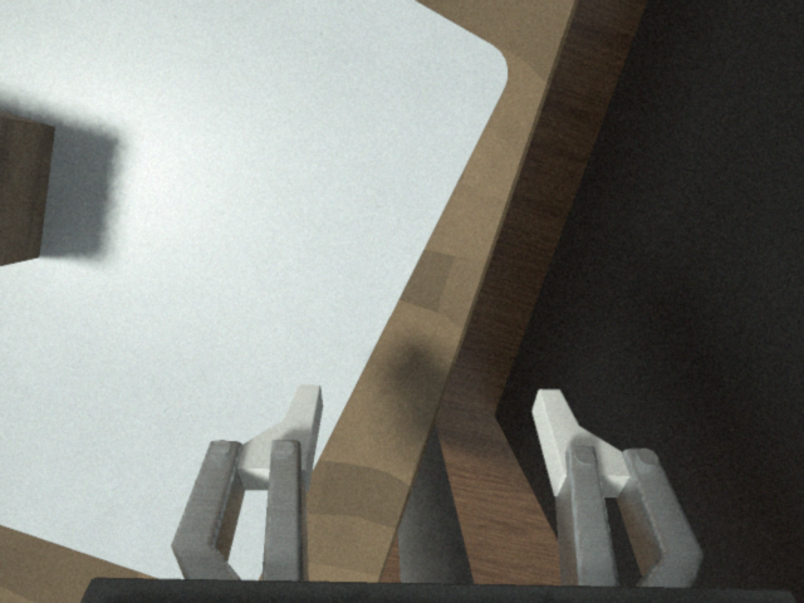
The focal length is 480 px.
* **fingertips to the surface at <47, 215>:** 14.9 centimetres
* **fingertips to the surface at <378, 47>:** 11.8 centimetres
* **fingertips to the surface at <421, 10>:** 12.7 centimetres
